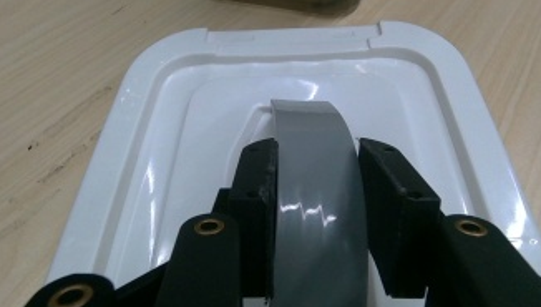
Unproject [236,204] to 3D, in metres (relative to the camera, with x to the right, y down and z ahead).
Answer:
(-0.007, 0.010, 0.071)

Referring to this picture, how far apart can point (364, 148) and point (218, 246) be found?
0.047m

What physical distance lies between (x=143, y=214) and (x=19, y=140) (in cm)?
10.6

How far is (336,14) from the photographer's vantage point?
0.251 metres

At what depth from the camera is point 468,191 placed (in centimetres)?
13.6

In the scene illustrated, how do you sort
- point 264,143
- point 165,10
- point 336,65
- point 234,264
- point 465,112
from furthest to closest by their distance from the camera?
point 165,10 > point 336,65 > point 465,112 > point 264,143 > point 234,264

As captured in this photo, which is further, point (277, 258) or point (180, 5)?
point (180, 5)

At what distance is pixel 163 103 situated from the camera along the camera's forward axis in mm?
176

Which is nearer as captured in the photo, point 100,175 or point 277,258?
point 277,258

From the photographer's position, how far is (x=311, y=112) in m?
0.108

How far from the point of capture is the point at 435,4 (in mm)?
259

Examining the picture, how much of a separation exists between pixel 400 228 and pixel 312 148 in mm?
31

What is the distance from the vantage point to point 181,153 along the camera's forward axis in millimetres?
156

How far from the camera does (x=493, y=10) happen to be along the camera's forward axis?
253 mm

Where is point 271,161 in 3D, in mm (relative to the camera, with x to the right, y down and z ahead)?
(0, 2, 86)

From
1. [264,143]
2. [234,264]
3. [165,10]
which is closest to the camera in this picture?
[234,264]

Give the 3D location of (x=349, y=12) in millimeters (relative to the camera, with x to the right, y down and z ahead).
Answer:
(56, -101, 253)

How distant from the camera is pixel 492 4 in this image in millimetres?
258

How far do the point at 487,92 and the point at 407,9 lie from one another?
3.48 inches

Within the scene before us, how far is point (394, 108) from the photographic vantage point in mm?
155

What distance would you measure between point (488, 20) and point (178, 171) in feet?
0.787

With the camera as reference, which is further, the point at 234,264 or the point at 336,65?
the point at 336,65

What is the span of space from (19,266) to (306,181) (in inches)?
6.08
